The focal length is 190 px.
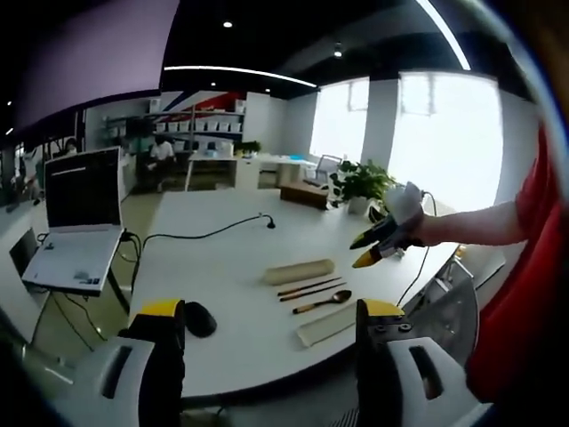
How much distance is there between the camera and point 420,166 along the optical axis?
2.053 metres

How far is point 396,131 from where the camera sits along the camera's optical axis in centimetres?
226.4

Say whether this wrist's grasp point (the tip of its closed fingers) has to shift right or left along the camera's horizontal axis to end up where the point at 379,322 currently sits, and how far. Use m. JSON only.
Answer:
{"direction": "right", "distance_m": 0.053}

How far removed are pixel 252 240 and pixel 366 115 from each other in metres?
3.179

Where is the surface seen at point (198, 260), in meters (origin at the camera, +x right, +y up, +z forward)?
(-0.268, -0.143, 0.568)

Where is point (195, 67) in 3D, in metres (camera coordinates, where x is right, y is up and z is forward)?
(-1.837, 3.226, 2.796)

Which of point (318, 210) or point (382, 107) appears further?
point (382, 107)

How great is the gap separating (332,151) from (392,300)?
3.934 metres

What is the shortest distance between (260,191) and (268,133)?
4.752 m

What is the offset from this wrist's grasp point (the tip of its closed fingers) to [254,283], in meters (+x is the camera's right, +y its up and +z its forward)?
(-0.071, -0.141, 0.392)

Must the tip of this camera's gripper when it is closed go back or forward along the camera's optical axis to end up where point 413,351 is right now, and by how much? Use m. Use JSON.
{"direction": "back", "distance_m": 0.077}

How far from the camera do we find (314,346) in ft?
1.114

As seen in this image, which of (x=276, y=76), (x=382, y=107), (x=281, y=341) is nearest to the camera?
(x=281, y=341)

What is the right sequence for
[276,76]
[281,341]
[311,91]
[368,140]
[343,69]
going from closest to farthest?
[281,341] → [368,140] → [343,69] → [276,76] → [311,91]

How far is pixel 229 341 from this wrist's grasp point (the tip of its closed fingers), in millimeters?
316

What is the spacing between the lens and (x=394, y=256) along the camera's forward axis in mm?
729

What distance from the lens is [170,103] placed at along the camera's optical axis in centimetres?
403.3

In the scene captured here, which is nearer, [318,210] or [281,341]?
[281,341]

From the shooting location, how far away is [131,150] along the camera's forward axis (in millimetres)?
3162

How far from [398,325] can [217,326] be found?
1.321ft

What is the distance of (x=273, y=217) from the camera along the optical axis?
96.2 cm

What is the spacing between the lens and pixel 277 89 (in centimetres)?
502.1

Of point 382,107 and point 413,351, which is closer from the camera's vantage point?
point 413,351

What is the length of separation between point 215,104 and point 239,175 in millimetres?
3214

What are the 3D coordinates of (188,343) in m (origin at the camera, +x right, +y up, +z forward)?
(-0.193, -0.270, 0.298)

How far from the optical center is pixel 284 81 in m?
4.481

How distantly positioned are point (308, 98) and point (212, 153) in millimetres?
3207
